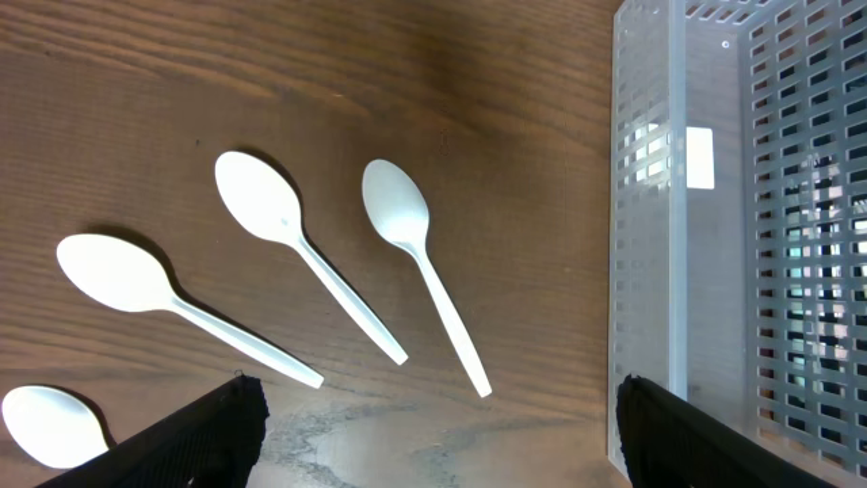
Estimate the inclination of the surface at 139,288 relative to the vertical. 84°.
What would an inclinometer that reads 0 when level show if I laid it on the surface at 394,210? 6°.
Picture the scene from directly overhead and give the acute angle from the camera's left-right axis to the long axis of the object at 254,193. 45°.
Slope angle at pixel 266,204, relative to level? 5°.
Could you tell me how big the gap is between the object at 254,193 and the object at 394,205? 0.028 meters.
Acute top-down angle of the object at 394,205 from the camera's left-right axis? 63°.
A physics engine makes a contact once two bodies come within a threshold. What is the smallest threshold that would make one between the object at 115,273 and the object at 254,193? 0.038 meters.
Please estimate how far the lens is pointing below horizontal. 82°.
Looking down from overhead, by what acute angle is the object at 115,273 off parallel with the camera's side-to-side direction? 23°.
